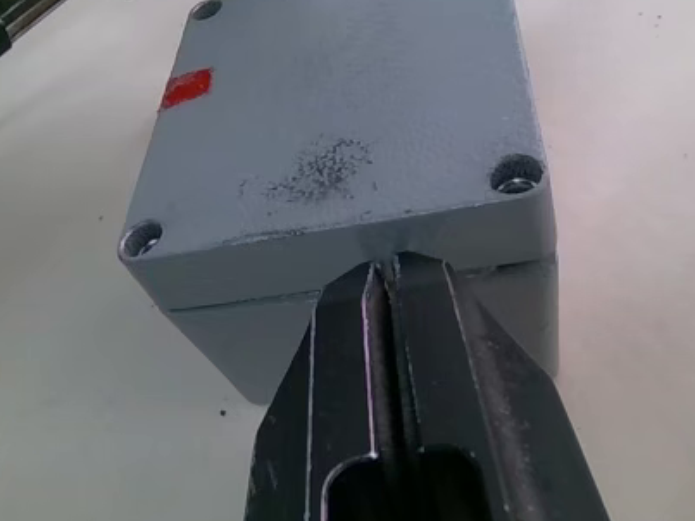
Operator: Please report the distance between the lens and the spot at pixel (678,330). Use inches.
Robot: About 5.7 in
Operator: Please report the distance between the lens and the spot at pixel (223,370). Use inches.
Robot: About 5.3 in
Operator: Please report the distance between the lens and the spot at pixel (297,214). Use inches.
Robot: About 4.0 in
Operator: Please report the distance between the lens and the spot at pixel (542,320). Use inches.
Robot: About 4.6 in
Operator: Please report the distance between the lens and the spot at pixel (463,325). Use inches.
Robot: About 3.3 in
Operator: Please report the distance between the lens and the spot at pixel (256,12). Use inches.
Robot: About 5.4 in
